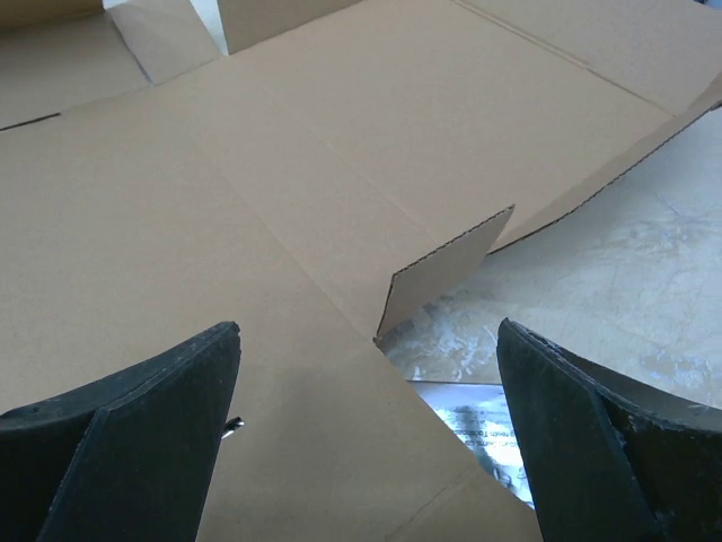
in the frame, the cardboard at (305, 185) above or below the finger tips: Above.
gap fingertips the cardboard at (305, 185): 6.1 inches.
